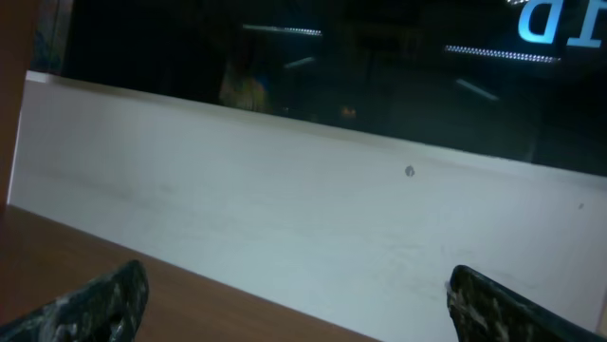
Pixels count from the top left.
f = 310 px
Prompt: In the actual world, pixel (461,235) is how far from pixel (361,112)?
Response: Roughly 31.2 cm in a straight line.

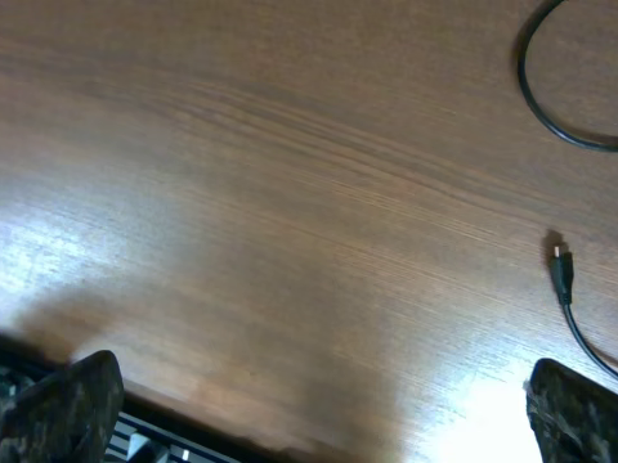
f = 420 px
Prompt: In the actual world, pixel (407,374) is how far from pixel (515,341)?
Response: Roughly 10.3 cm in a straight line.

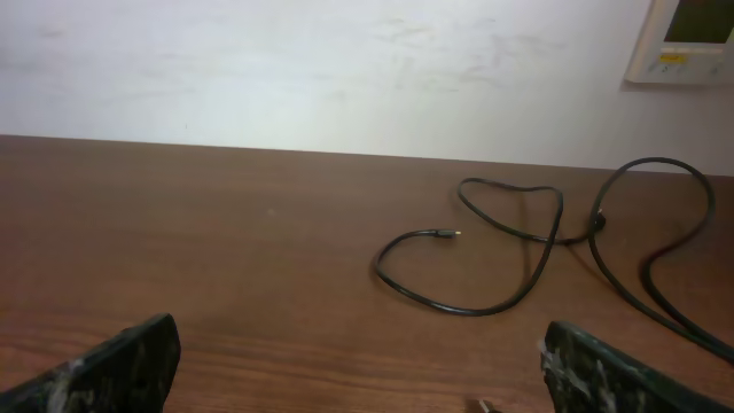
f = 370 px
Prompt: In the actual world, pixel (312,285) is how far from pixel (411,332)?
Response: Roughly 10.3 cm in a straight line.

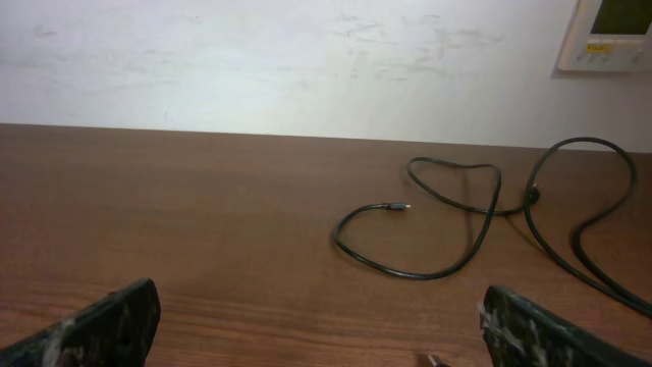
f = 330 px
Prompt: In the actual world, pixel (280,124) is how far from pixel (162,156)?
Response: Roughly 21.1 cm in a straight line.

